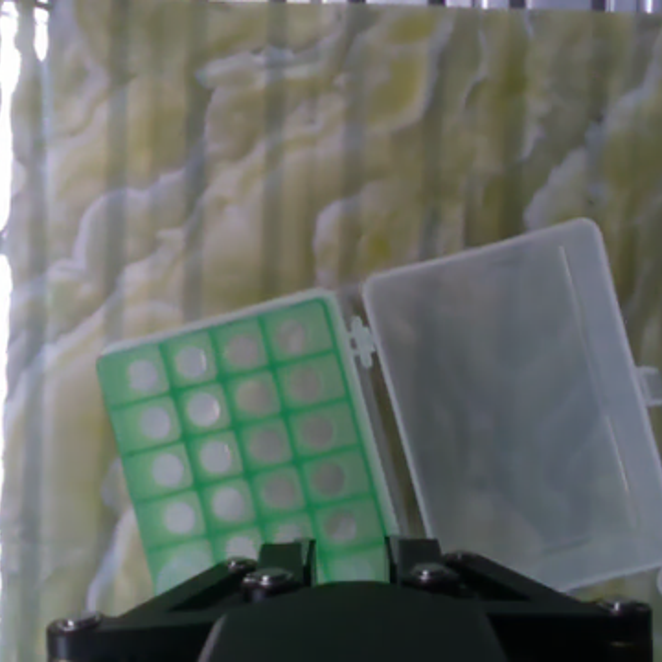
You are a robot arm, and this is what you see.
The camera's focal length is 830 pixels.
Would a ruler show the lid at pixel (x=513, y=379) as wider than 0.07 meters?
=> yes
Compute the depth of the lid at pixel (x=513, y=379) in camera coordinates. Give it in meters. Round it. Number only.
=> 0.41
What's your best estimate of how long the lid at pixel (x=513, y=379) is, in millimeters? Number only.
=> 175
